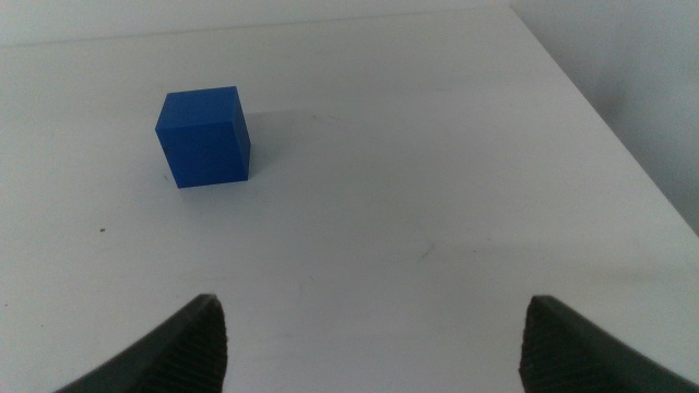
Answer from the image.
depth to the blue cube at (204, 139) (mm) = 340
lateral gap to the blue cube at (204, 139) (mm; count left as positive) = 107
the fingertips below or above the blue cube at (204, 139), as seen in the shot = below
